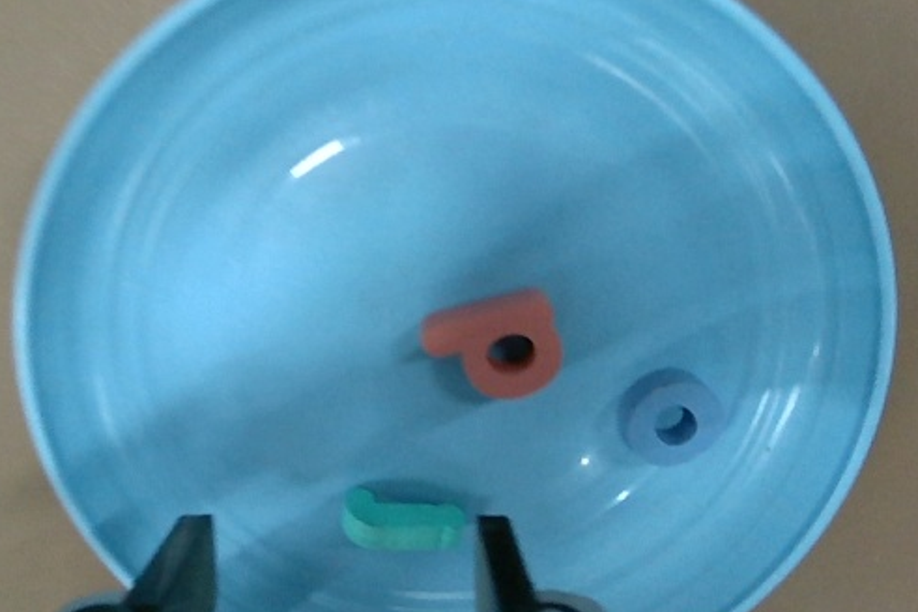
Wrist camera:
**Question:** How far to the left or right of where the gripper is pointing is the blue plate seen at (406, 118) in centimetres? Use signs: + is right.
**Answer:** +1.4

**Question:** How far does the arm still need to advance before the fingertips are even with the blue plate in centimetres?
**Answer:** 1.0

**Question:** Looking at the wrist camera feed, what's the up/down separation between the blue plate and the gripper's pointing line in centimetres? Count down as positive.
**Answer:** -9.8

